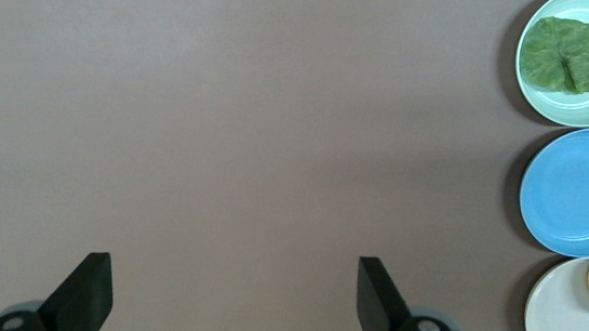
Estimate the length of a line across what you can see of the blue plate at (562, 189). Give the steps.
Actual size ≈ 18.2 cm
Edges: (561, 136), (561, 253)
Size in pixels = 253 − 136 = 117 px
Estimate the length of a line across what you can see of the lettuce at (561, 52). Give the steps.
Actual size ≈ 10.4 cm
Edges: (561, 18), (561, 91)
Size in pixels = 91 − 18 = 73 px
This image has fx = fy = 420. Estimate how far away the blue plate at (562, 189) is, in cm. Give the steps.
Distance from the camera = focal length × actual size ÷ size in pixels = 420 × 18.2 ÷ 117 = 65.3 cm
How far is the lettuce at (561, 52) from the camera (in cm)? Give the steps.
Distance from the camera = focal length × actual size ÷ size in pixels = 420 × 10.4 ÷ 73 = 59.8 cm
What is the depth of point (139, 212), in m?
0.661
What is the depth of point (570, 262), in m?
0.637
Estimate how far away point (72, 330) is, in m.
0.122
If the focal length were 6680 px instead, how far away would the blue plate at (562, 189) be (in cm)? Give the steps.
Distance from the camera = focal length × actual size ÷ size in pixels = 6680 × 18.2 ÷ 117 = 1039.1 cm
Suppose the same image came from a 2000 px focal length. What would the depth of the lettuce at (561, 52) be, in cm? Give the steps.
Distance from the camera = focal length × actual size ÷ size in pixels = 2000 × 10.4 ÷ 73 = 284.9 cm
